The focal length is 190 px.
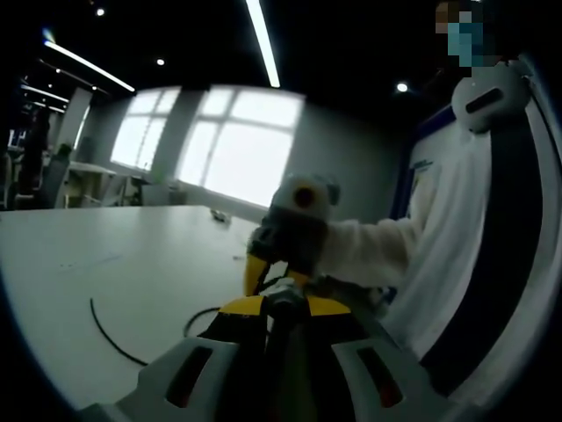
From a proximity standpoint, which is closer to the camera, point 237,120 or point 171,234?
point 171,234

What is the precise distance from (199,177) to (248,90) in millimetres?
1533

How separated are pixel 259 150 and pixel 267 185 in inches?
19.46

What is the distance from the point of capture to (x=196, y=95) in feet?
7.951

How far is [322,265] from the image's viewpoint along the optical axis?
32.3 cm

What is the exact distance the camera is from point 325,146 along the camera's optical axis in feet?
7.645

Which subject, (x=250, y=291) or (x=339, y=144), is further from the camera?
(x=339, y=144)

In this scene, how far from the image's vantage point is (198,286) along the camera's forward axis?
0.528 m

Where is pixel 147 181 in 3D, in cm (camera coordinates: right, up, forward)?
(-232.8, 52.2, 255.1)

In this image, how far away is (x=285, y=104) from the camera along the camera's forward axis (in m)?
2.378

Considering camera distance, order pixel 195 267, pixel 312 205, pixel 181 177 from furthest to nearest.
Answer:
pixel 181 177 > pixel 195 267 > pixel 312 205

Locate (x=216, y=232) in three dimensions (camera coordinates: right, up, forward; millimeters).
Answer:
(-464, -142, 1225)

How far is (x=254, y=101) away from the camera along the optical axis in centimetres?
241.3

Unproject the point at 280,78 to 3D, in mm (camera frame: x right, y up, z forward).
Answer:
(-42, 1861, 2122)

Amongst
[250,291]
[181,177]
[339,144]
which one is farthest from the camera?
[181,177]

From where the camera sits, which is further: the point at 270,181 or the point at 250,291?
the point at 270,181

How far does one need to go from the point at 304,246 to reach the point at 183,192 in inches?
108.14

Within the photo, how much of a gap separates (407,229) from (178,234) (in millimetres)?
1045

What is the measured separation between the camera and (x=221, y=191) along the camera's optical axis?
253.3cm

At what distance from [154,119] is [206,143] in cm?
139.9

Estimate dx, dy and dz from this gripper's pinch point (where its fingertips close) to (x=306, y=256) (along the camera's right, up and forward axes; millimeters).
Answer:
(22, 8, 92)

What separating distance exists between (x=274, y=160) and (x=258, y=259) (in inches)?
93.48

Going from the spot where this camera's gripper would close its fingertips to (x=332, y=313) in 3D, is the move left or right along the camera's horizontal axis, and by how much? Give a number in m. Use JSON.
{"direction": "right", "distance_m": 0.022}

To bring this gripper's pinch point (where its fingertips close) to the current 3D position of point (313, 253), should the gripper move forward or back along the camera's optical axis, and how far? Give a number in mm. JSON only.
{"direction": "forward", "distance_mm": 100}

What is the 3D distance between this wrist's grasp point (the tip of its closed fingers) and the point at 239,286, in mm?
576

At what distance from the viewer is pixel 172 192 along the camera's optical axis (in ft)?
7.401

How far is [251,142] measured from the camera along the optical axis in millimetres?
2455
